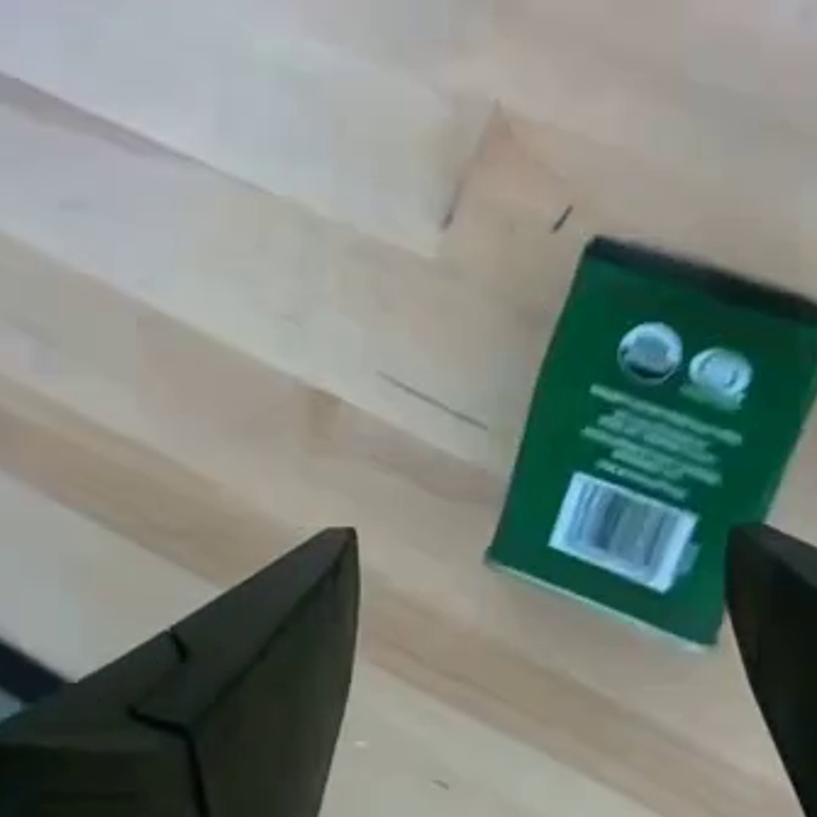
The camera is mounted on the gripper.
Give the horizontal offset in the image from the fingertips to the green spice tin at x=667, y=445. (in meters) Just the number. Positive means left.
-0.030
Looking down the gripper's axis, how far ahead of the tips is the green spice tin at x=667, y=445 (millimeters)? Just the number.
68
